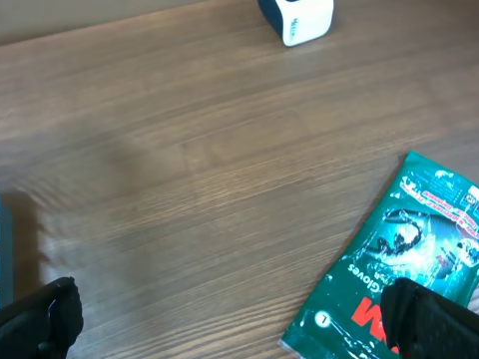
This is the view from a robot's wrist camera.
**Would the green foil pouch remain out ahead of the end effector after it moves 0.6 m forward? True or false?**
false

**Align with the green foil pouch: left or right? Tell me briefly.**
Right, I think.

